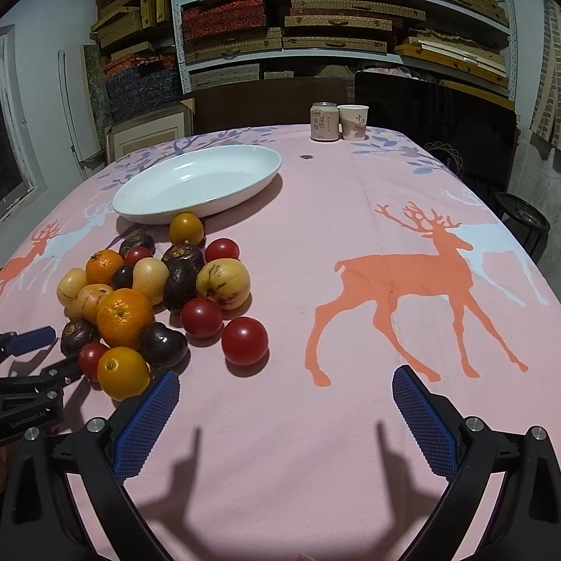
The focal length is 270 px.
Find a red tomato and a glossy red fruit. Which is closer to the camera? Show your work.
Red tomato: pixel (243, 339), depth ≈ 16.0 cm
Glossy red fruit: pixel (222, 248), depth ≈ 22.6 cm
Comparison: 16.0 < 22.6
Closer: red tomato
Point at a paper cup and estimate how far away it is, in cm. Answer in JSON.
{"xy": [354, 115], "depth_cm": 47.8}
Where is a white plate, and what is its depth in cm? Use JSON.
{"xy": [205, 182], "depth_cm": 37.6}
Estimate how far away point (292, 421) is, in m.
0.14
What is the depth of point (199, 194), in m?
0.34
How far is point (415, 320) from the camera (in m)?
0.19
